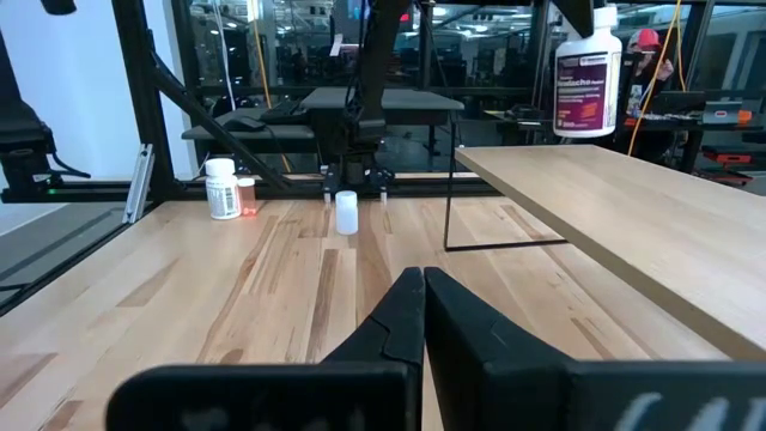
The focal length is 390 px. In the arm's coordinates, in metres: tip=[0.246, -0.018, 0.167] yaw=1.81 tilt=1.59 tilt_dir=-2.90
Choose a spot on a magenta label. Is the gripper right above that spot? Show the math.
Magenta label: at (581, 70)
Where the gripper would land: below the picture
Offset right in the picture ≈ 0.196 m
Offset up in the picture ≈ 0.355 m
Picture right, in the arm's axes = (cos(yaw), sin(yaw)) = (cos(1.81), sin(1.81)) = (-0.237, 0.972)
Picture up, in the arm's axes = (-sin(yaw), cos(yaw)) = (-0.972, -0.237)
Move = offset right × picture right + offset up × picture up = 0.196 × (-0.237, 0.972) + 0.355 × (-0.972, -0.237) = (-0.392, 0.106) m
New position = tip + move = (0.246, -0.018) + (-0.392, 0.106) = (-0.146, 0.088) m
Distance to move = √((-0.392)² + 0.106²) = 0.406 m
Lined up (within 0.02 m)? 0.406 ≥ 0.02, so no
